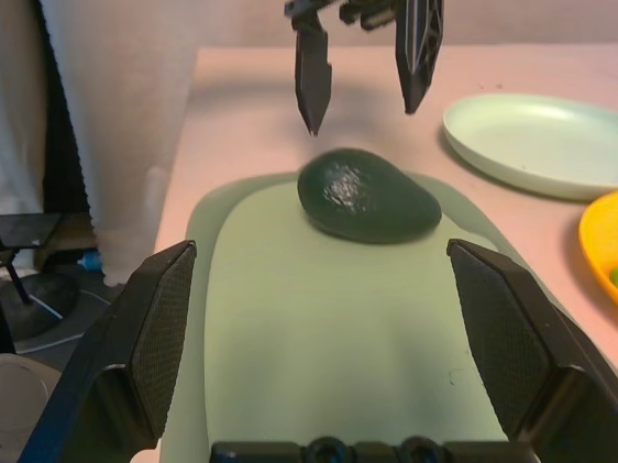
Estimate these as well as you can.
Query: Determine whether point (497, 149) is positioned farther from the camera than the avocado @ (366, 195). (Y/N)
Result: Y.
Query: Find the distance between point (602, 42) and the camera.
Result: The camera is 83.0 centimetres from point (602, 42).
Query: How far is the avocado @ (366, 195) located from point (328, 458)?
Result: I get 22.0 centimetres.
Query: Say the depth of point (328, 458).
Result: Maybe 6.4 centimetres.
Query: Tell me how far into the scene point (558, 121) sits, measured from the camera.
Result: 44.2 centimetres or so.
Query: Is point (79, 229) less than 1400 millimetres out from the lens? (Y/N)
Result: Y.
